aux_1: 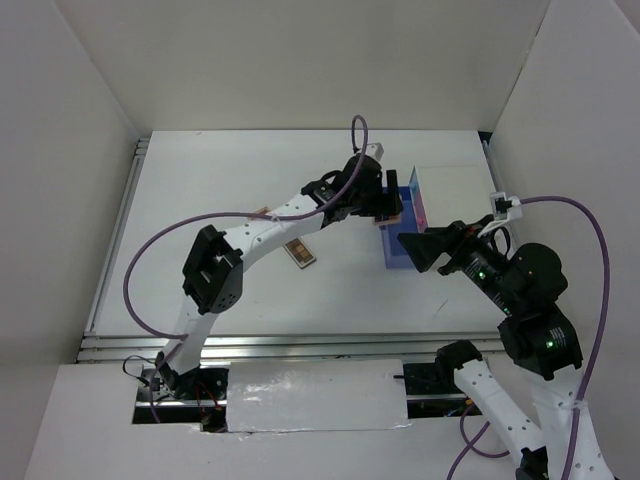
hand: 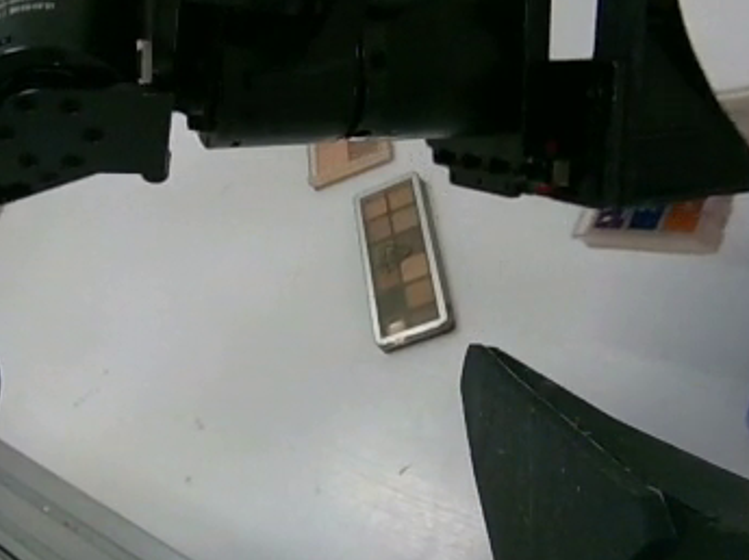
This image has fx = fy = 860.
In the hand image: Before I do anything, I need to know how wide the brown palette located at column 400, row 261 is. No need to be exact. 5 cm
